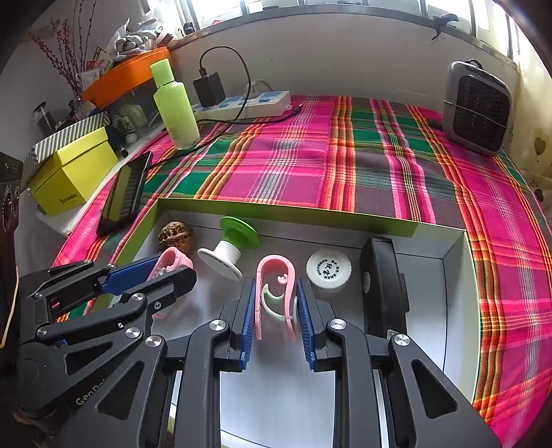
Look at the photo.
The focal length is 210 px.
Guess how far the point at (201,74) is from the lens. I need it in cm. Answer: approx. 31.7 cm
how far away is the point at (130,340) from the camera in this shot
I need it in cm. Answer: approx. 6.3 cm
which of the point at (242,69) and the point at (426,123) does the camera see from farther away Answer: the point at (242,69)
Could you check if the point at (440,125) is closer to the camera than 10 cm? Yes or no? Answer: no
